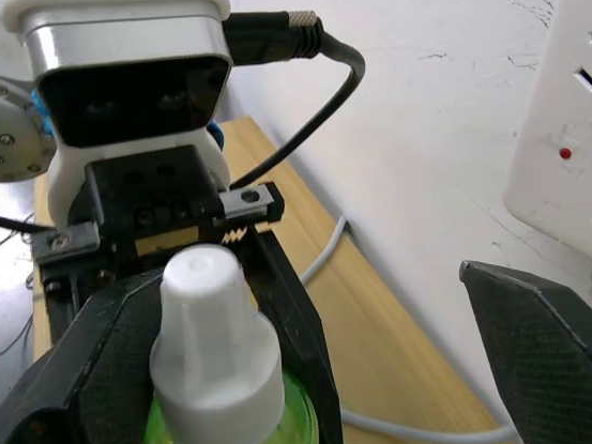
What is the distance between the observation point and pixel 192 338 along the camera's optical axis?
0.07 m

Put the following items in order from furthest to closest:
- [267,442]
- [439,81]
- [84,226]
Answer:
[439,81] > [84,226] > [267,442]

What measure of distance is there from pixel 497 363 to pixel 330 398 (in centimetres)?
4.4

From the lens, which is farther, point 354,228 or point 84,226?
point 354,228

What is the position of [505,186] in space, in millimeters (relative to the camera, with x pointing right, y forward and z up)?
(86, 174, 14)

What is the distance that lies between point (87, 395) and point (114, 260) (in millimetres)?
65

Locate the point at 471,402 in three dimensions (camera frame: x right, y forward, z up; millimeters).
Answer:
(123, 290, -127)

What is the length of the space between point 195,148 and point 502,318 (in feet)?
0.33

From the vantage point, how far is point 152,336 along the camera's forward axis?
8.4 cm

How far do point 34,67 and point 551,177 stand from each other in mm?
164

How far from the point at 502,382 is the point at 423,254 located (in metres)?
0.28

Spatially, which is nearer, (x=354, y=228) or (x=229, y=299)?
(x=229, y=299)

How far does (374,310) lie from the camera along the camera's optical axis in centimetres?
35.2

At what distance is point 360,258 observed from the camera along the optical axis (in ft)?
1.29

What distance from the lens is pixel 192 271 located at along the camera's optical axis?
68mm

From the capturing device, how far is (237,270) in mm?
71

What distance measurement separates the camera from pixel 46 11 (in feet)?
0.28

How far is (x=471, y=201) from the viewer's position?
28.1 centimetres

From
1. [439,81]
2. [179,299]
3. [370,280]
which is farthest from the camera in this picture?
[370,280]

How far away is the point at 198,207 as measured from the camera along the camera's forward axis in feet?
0.40

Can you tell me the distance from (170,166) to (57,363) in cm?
7.8

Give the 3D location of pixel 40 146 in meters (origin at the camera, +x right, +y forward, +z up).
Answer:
(-0.112, 0.180, 0.033)

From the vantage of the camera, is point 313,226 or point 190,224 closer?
point 190,224
